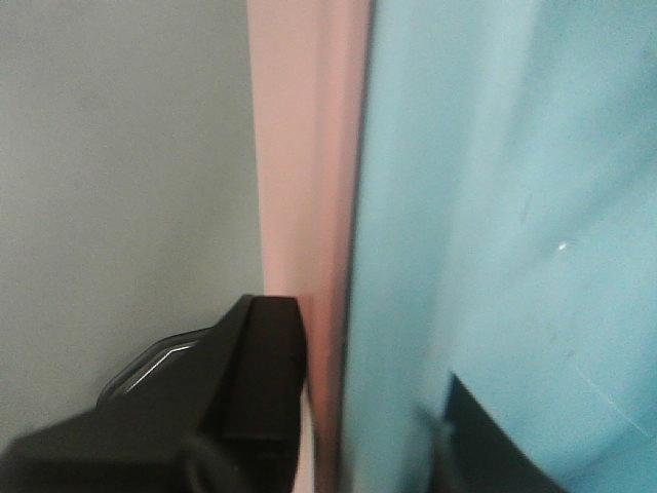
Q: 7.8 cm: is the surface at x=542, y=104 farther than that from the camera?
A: Yes.
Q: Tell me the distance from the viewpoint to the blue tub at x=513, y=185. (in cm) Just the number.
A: 17.1
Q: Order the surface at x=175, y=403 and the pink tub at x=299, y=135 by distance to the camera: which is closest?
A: surface at x=175, y=403
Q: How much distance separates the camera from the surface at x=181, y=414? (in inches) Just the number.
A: 2.6
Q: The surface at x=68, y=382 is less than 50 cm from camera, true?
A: No.
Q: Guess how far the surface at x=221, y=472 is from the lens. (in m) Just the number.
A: 0.064
